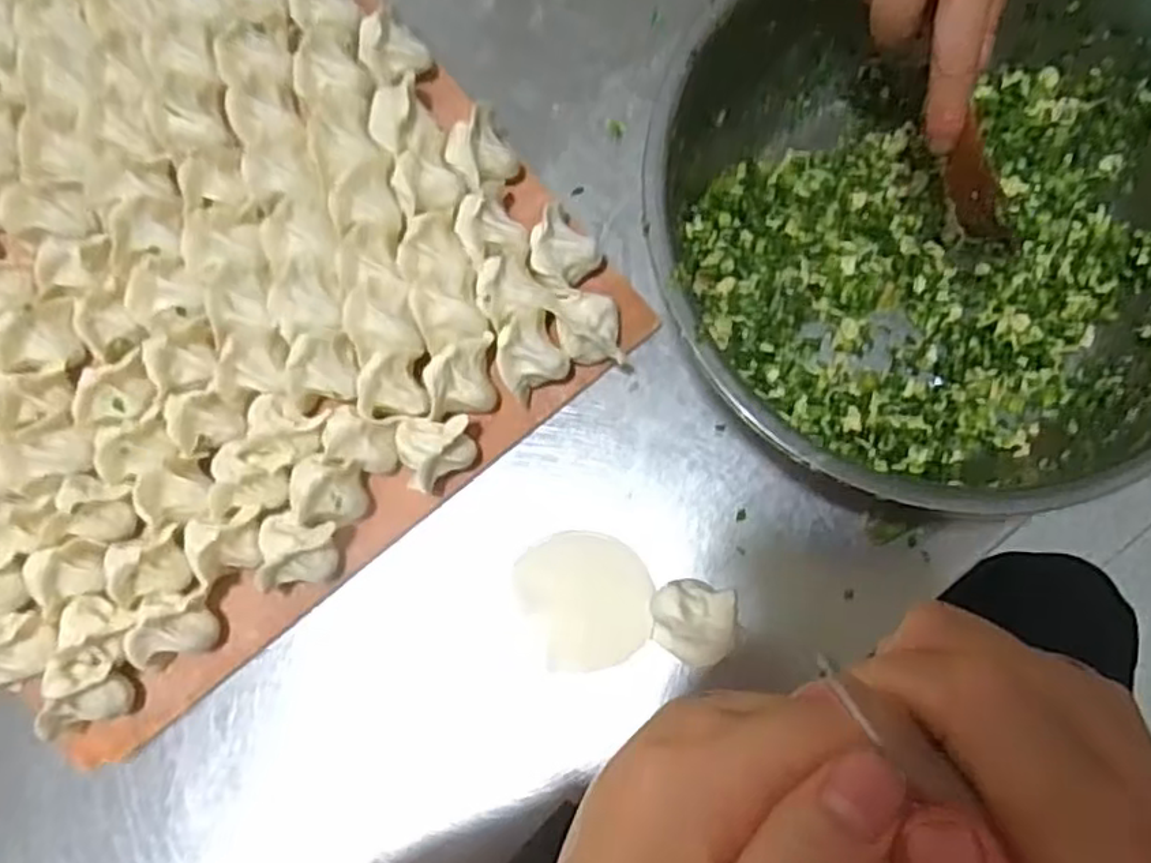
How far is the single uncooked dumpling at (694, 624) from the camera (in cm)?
42.0
